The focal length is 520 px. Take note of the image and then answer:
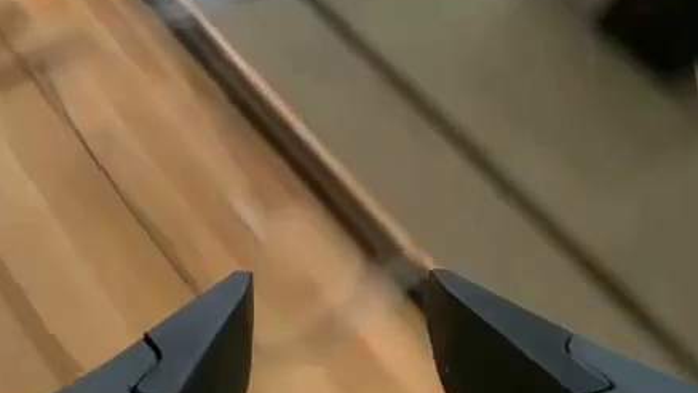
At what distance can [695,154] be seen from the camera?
2194 millimetres

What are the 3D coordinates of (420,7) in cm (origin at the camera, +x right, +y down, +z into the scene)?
(28.8, -77.4, 216.7)

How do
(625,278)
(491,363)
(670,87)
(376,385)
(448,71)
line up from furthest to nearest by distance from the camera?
(670,87) > (448,71) > (625,278) > (376,385) > (491,363)

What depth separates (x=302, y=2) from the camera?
76.68 inches

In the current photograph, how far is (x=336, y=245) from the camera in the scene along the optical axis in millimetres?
426

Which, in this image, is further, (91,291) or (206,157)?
(206,157)

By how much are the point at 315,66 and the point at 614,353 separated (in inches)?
70.12

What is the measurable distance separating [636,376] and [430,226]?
152.4cm

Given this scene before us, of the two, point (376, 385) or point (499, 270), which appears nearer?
point (376, 385)

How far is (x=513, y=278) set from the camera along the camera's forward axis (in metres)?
1.570

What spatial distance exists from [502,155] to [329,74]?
2.152ft

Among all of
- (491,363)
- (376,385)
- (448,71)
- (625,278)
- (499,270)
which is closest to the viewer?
(491,363)

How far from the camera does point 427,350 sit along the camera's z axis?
402 mm

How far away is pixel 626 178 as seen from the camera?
1986 mm

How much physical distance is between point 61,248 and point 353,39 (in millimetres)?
1703

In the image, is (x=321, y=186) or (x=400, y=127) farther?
(x=400, y=127)

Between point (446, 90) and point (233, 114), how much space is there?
1.566 m

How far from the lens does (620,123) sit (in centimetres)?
215.2

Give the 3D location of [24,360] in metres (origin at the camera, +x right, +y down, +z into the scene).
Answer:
(-0.205, 0.104, 0.306)

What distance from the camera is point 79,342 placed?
323 millimetres

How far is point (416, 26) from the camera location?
208.3 centimetres

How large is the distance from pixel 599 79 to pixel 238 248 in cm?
226.1

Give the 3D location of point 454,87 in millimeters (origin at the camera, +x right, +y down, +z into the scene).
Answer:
(381, -402, 1956)
